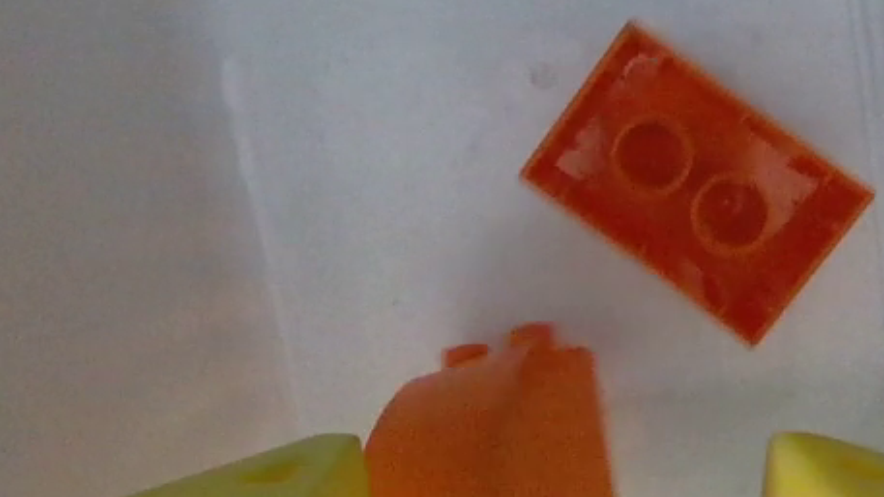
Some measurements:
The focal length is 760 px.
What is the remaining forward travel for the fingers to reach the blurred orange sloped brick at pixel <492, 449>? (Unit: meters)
0.018 meters.

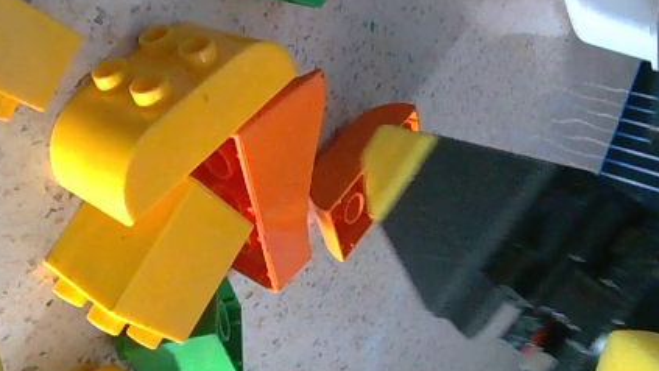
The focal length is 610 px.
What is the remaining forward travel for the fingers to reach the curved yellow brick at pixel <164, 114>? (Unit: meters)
0.058 meters.

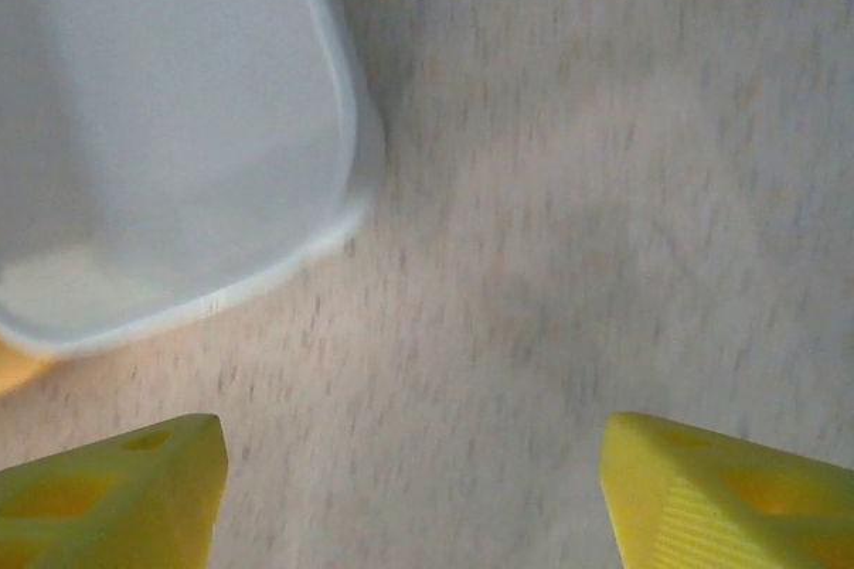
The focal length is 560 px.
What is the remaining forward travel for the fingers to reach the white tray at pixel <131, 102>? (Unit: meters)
0.184 meters.

